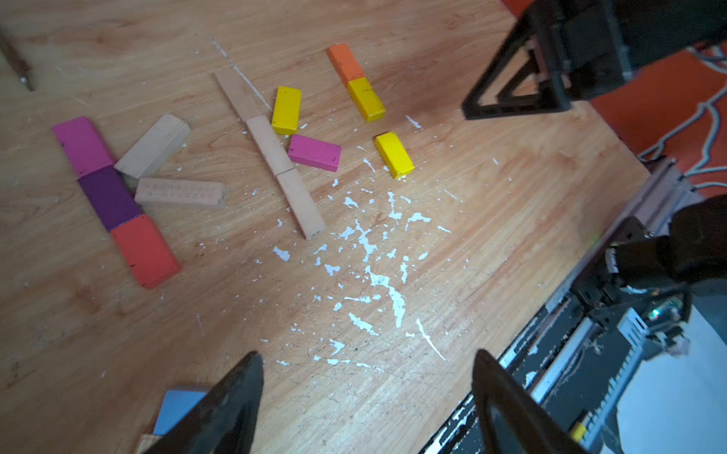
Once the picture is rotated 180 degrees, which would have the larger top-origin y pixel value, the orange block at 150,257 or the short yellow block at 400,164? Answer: The short yellow block.
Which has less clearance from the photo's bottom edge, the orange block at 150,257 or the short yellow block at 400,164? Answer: The orange block.
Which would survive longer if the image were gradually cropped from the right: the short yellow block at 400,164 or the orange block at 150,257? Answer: The orange block.
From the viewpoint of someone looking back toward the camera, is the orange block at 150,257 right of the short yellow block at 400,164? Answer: Yes.
